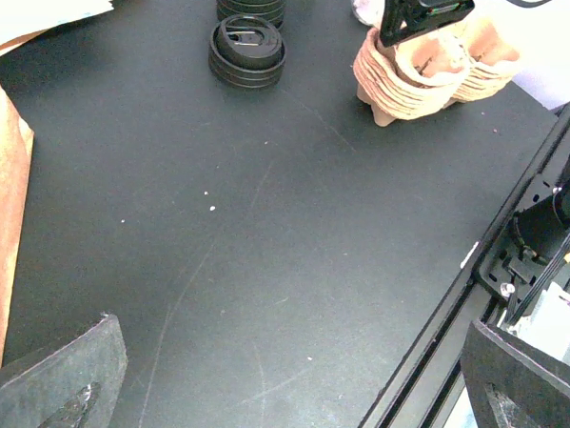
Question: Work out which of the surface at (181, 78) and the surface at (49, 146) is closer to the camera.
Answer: The surface at (49, 146) is the nearer one.

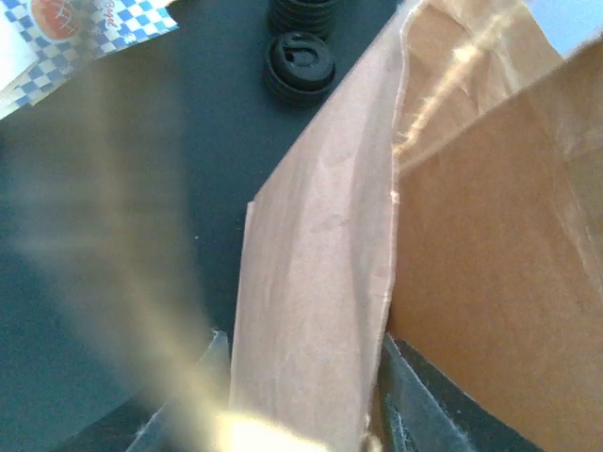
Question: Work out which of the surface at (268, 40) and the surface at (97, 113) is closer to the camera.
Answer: The surface at (97, 113) is the nearer one.

